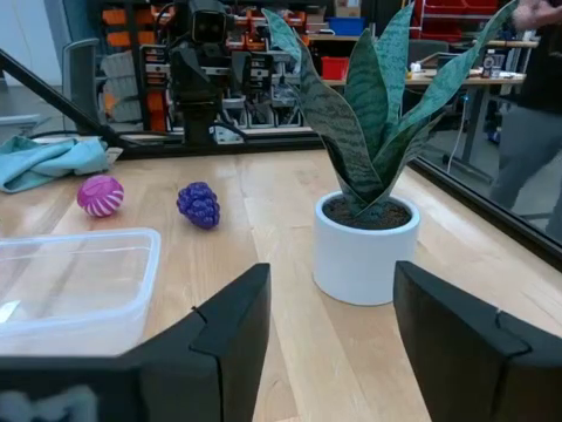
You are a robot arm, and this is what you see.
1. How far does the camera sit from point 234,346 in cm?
6.7 centimetres
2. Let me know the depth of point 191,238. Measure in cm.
44.7 centimetres
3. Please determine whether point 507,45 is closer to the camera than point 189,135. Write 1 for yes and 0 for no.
0
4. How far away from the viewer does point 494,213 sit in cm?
46.5 centimetres
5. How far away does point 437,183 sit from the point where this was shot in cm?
58.6 centimetres
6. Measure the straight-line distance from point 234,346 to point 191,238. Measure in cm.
39.1 centimetres
